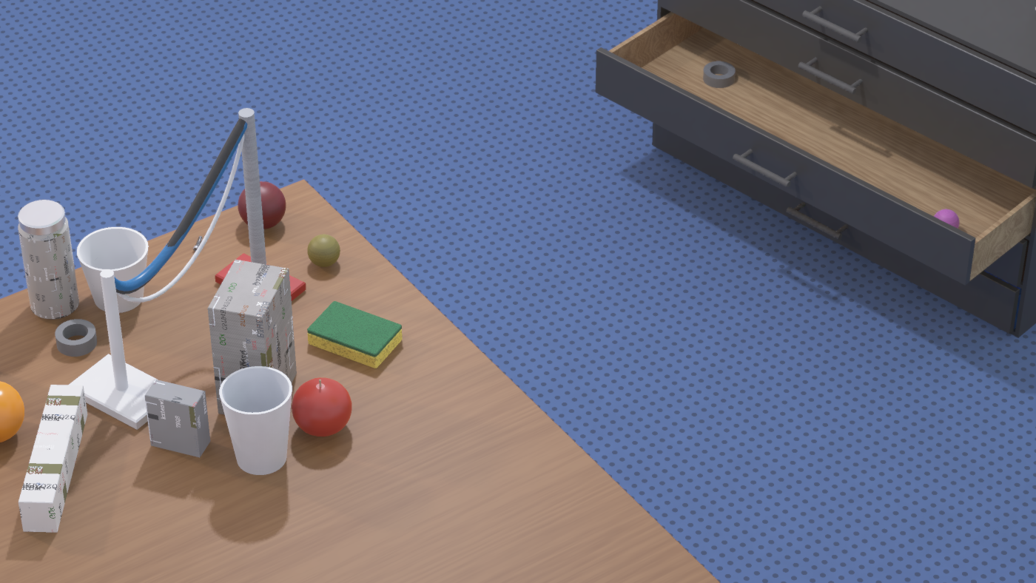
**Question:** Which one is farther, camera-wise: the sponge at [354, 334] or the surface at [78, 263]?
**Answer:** the surface at [78, 263]

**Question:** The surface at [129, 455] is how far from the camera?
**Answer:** 10.1 feet

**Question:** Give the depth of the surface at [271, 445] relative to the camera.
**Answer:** 10.0 feet

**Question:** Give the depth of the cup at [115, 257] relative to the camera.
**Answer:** 10.9 feet

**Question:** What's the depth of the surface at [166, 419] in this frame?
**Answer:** 10.1 feet

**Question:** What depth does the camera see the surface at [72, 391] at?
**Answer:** 10.2 feet

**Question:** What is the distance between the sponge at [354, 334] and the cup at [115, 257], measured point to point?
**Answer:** 1.1 feet

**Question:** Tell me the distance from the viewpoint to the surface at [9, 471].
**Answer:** 10.1 feet

